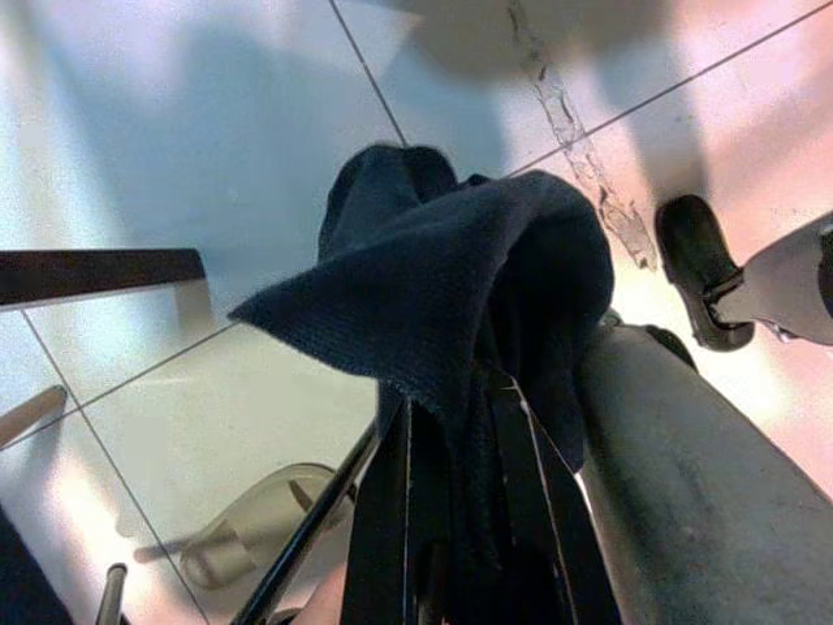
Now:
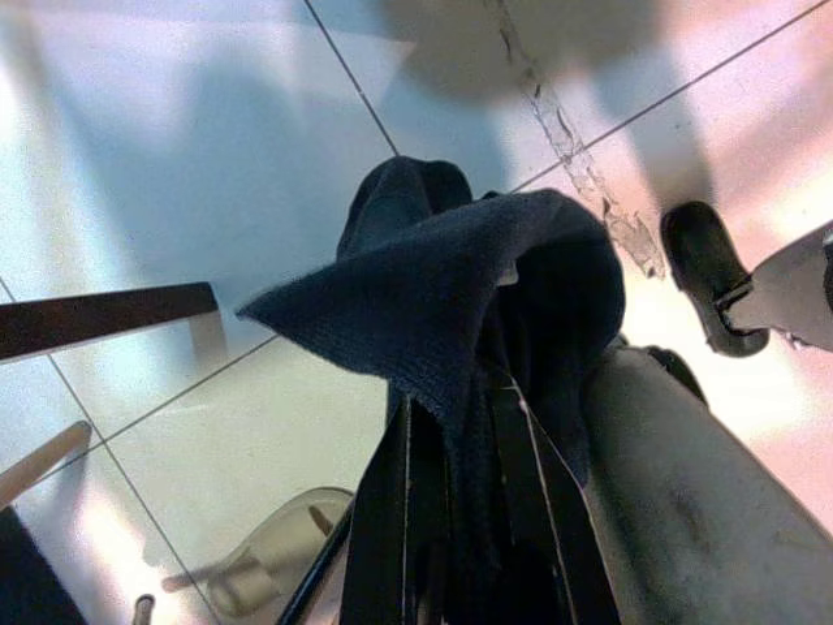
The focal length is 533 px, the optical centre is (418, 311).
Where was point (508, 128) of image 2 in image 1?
[510, 110]
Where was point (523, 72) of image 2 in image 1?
[529, 54]
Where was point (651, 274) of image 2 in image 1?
[643, 265]
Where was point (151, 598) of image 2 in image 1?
[124, 567]
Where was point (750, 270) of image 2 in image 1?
[741, 264]
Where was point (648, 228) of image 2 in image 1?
[643, 219]
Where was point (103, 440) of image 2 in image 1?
[79, 407]
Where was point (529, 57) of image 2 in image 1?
[535, 39]
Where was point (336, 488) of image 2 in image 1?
[316, 464]
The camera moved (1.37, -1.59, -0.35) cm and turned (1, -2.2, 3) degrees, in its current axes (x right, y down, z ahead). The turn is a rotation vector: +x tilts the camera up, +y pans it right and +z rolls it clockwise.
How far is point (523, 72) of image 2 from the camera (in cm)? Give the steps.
Match in image 1: (529, 54)
Lens distortion: small
Without the rotation = (529, 54) rotated by (-1, 2.2, -3) degrees = (536, 57)
Disparity in y = 57 - 72 = -15 px
Pixels from centre = 57 - 311 = -254 px
Depth = (focal length * move down - pixels from centre * move ahead) / disparity = (533 * (-1.59) - (-254) * (-0.35)) / (-15) = (-847.47 - 88.9) / (-15) = -936.37 / (-15) = 62.4 cm
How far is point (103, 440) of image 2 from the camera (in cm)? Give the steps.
Match in image 1: (79, 407)
Lens distortion: small
Without the rotation = (79, 407) rotated by (-1, 2.2, -3) degrees = (111, 431)
Disparity in y = 431 - 440 = -9 px, too small to triangulate
Estimated depth ~ 78.2 cm
